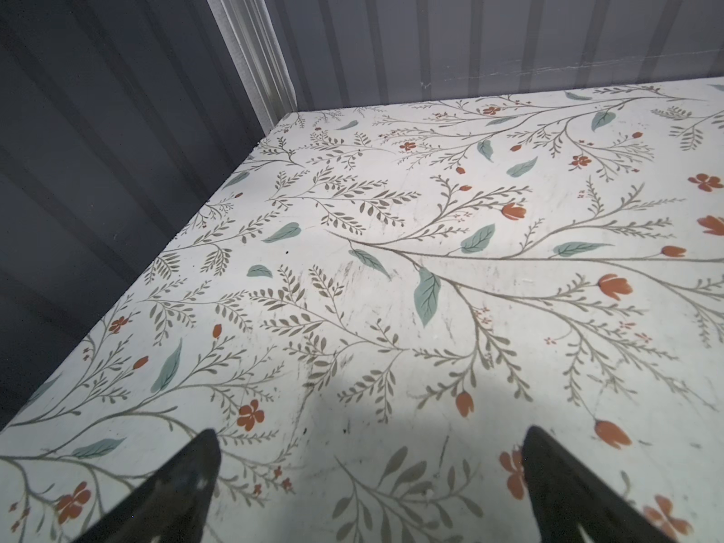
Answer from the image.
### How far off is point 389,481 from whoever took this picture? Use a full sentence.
The camera is separated from point 389,481 by 13 cm.

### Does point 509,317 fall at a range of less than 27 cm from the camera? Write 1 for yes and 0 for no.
1

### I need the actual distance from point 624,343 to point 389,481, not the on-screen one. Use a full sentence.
The straight-line distance between point 624,343 and point 389,481 is 12 cm.

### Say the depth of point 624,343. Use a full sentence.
In this image, the depth of point 624,343 is roughly 14 cm.

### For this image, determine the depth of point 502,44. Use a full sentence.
In camera coordinates, point 502,44 has a depth of 33 cm.

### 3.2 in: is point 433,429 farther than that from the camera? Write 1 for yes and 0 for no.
1

